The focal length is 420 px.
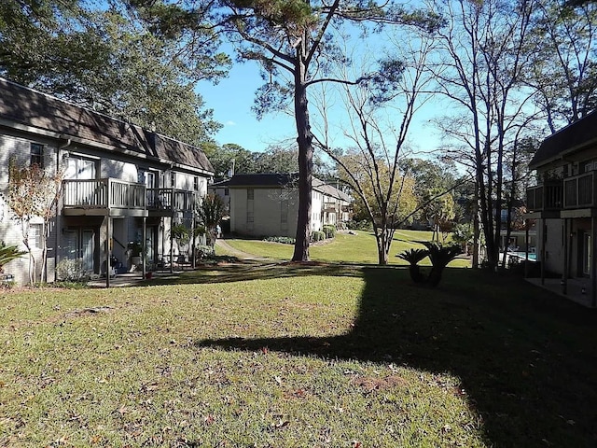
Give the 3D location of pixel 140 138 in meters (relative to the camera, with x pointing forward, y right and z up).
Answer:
(19.14, -7.16, 3.87)

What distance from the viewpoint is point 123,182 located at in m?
15.0

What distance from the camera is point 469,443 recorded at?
13.0ft

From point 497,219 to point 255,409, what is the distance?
71.1 feet

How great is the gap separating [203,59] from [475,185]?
1743 centimetres

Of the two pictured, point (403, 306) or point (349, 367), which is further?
point (403, 306)

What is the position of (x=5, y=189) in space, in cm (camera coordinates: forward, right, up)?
(1238, -859, 100)

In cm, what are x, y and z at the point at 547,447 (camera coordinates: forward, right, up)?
(398, 234, -211)

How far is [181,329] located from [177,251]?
53.0ft

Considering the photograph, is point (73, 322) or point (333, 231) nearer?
point (73, 322)

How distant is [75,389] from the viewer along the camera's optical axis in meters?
4.73

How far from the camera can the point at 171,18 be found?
15.6m

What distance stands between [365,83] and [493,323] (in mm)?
15865

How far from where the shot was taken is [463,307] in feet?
34.0

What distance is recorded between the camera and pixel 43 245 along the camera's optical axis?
44.8 ft

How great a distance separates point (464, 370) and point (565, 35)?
80.1 ft

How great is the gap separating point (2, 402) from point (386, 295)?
8789 millimetres

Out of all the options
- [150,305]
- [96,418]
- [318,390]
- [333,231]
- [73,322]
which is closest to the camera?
[96,418]

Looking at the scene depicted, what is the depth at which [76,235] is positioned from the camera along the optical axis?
1528 cm

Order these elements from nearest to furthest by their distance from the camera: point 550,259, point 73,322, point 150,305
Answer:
1. point 73,322
2. point 150,305
3. point 550,259

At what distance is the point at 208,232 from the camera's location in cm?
2334

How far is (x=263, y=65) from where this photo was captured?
73.8ft

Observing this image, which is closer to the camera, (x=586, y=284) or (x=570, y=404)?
(x=570, y=404)
